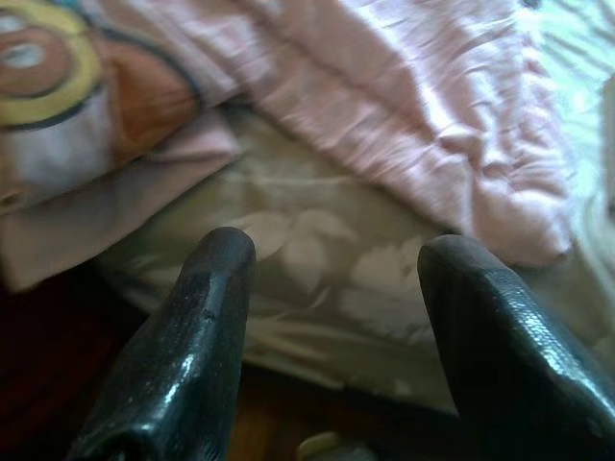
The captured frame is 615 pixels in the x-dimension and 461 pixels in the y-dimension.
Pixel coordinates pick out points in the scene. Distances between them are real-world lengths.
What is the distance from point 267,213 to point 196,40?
113mm

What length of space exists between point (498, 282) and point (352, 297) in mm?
192

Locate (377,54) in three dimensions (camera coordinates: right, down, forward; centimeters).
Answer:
(4.5, -11.5, 25.2)

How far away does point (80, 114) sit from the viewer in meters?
0.20

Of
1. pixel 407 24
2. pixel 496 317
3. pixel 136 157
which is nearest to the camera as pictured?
pixel 496 317

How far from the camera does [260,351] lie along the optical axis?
341 mm

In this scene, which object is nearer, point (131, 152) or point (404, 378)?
point (131, 152)

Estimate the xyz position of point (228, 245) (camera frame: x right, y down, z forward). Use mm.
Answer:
(-18, 3, 88)

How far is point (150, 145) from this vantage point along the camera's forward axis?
0.23m

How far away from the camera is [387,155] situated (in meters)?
0.24

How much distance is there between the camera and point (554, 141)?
0.822 ft

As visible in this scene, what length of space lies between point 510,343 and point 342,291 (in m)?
0.20

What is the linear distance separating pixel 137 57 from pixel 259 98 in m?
0.08

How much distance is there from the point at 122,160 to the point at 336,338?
19.2 cm

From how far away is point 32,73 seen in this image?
184mm

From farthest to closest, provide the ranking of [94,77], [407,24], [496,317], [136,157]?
[407,24] > [136,157] > [94,77] > [496,317]

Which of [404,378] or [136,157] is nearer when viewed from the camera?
[136,157]

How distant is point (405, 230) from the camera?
243 millimetres

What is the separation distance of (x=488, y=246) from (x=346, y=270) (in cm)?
8.7

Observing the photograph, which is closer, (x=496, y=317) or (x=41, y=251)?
(x=496, y=317)

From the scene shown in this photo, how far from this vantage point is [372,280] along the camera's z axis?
0.822 feet

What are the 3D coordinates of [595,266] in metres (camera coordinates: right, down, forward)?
(0.176, 0.022, 0.234)

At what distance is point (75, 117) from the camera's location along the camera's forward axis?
196 millimetres
